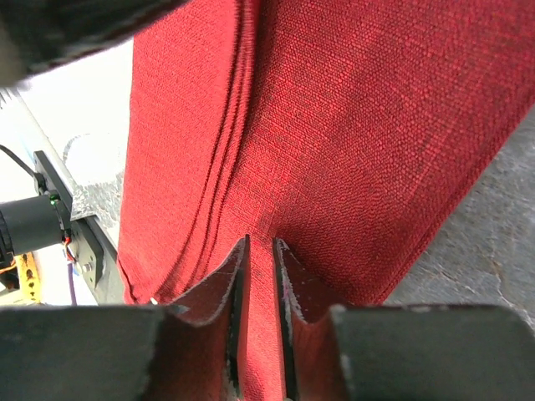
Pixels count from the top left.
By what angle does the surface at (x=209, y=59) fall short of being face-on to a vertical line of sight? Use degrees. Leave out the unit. 3
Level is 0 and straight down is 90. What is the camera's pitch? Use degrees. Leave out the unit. 44
